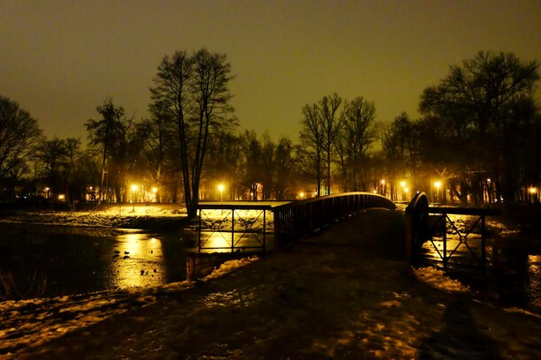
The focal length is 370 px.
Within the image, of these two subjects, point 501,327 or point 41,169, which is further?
point 41,169

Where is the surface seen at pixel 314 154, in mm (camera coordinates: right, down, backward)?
(5414, -3091, -45816)

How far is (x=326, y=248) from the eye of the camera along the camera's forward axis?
38.1 ft

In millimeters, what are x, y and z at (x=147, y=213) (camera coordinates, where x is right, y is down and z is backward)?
(-12215, 3380, -37113)

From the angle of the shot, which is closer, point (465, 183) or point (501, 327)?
point (501, 327)

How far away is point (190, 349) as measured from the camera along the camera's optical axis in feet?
14.3

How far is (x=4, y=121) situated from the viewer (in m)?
42.8

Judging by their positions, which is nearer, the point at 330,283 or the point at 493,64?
the point at 330,283

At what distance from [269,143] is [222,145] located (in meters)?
8.93

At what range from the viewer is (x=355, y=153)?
46791 millimetres

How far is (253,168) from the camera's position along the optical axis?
56.1 m

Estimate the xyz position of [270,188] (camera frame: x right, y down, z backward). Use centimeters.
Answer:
(-1, 129, -5728)

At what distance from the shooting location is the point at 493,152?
107 ft

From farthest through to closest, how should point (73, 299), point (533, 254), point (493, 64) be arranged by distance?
1. point (493, 64)
2. point (533, 254)
3. point (73, 299)

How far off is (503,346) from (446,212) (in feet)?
22.5

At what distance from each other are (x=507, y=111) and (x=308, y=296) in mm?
34165

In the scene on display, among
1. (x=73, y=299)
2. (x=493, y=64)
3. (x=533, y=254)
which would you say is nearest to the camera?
(x=73, y=299)

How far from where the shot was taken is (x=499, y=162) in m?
32.8

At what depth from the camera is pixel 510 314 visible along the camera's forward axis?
584 centimetres

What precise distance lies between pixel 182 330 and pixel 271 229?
67.9 ft

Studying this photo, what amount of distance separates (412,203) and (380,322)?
664cm

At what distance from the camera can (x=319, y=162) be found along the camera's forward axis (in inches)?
1774

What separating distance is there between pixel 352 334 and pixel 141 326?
2834 millimetres
